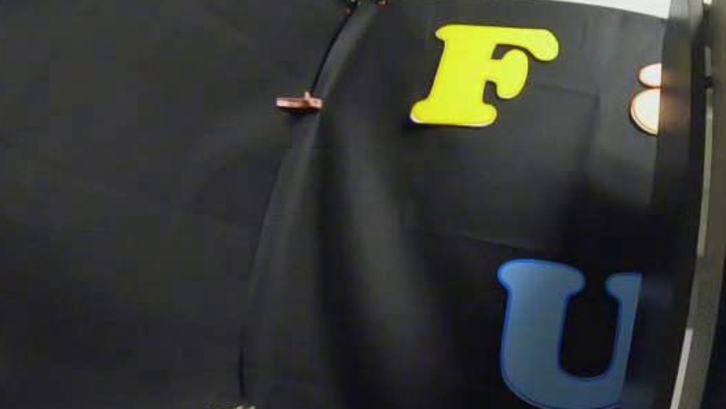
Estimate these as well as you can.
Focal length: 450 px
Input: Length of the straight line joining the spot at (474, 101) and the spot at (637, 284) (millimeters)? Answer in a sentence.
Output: The spot at (474, 101) and the spot at (637, 284) sit about 556 mm from each other.
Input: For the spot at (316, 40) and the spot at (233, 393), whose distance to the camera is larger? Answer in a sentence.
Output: Of the spot at (316, 40) and the spot at (233, 393), the one farther from the camera is the spot at (316, 40).
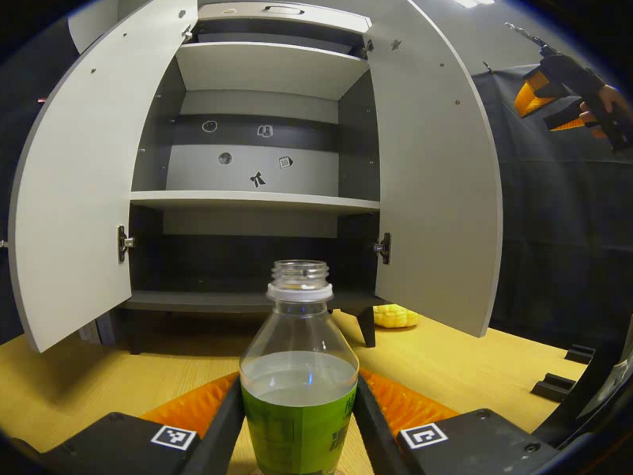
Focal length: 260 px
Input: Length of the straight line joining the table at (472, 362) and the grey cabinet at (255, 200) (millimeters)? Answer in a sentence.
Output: The table at (472, 362) and the grey cabinet at (255, 200) sit about 548 mm from each other.
